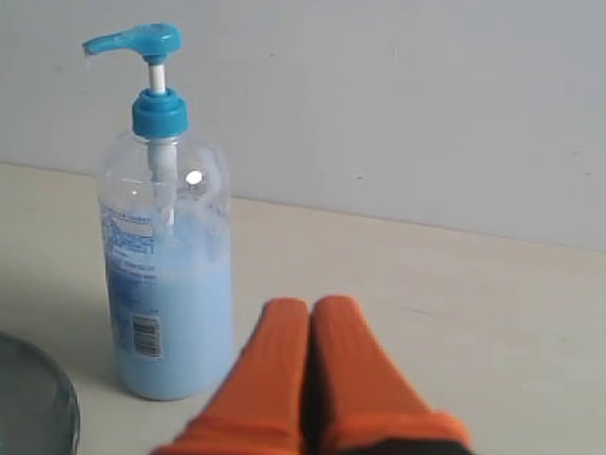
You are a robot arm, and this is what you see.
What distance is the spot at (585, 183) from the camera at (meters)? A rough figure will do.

0.68 meters

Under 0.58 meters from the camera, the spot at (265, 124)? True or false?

False

